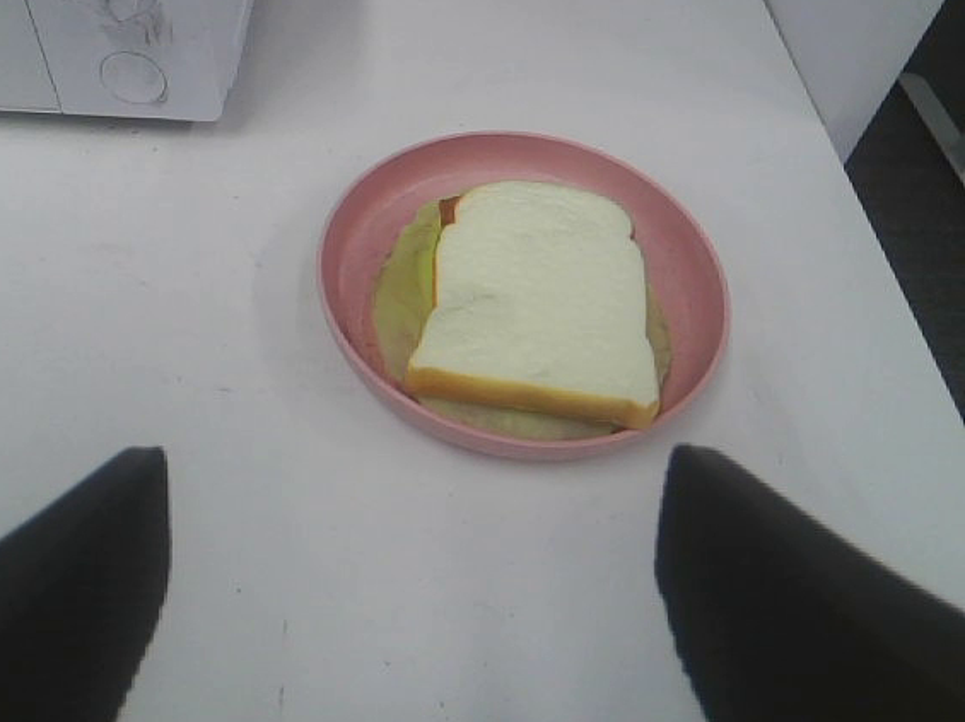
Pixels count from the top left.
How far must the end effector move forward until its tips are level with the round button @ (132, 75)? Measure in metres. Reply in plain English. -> The forward distance from the fingertips along the gripper's pointing direction to the round button @ (132, 75) is 0.400 m.
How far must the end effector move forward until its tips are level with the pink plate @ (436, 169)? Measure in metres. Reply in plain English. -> The forward distance from the fingertips along the gripper's pointing direction to the pink plate @ (436, 169) is 0.385 m.
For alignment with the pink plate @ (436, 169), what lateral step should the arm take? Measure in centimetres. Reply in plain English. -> To line the gripper up with the pink plate @ (436, 169), it needs to move 1.9 cm to the right.
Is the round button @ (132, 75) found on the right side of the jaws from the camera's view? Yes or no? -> No.
